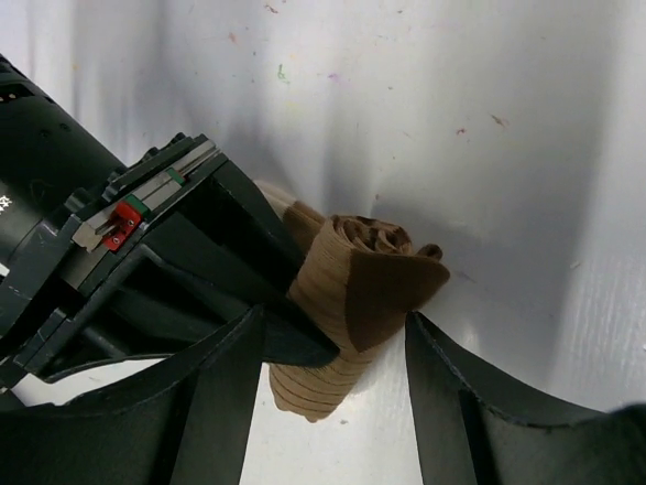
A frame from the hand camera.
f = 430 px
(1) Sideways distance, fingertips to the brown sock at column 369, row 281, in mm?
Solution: For the brown sock at column 369, row 281: 12 millimetres right.
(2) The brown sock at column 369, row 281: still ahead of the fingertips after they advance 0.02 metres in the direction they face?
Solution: no
